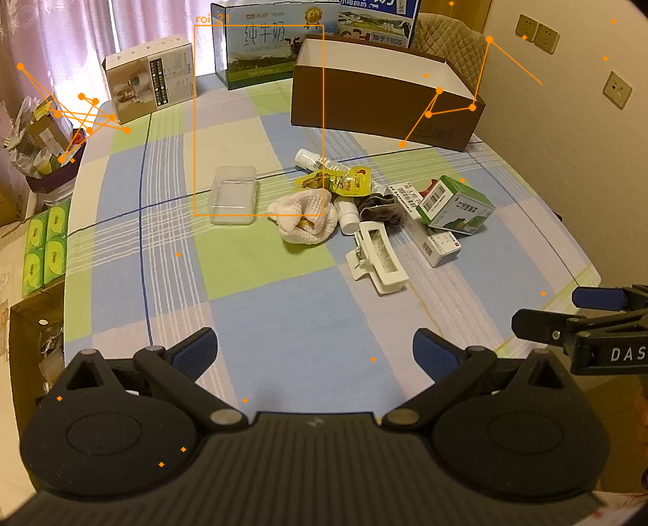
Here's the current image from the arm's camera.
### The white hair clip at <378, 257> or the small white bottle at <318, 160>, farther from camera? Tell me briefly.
the small white bottle

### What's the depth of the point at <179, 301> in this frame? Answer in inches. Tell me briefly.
The camera is 11.9 inches from the point at <179, 301>.

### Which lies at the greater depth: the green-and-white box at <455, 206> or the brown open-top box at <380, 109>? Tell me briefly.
The brown open-top box is deeper.

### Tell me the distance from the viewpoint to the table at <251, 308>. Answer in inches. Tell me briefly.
Maybe 12.1 inches.

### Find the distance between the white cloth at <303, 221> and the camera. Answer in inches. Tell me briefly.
About 13.4 inches from the camera.

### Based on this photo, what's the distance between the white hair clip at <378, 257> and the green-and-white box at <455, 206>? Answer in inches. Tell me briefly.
Approximately 4.3 inches.

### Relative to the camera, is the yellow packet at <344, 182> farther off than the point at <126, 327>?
yes

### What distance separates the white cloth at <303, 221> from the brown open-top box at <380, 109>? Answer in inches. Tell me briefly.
~10.8 inches

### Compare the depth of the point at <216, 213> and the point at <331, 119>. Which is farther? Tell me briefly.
The point at <331, 119> is more distant.

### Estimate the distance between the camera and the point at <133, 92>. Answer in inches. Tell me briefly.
17.6 inches.

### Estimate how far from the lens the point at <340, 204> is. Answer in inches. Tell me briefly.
Somewhere near 14.5 inches.

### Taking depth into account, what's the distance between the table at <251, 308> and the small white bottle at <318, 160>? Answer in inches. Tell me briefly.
It comes to 9.2 inches.

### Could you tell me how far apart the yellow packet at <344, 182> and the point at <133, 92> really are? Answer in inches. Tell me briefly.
Approximately 18.2 inches.

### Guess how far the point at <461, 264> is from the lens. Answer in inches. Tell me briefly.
Depth: 14.2 inches.

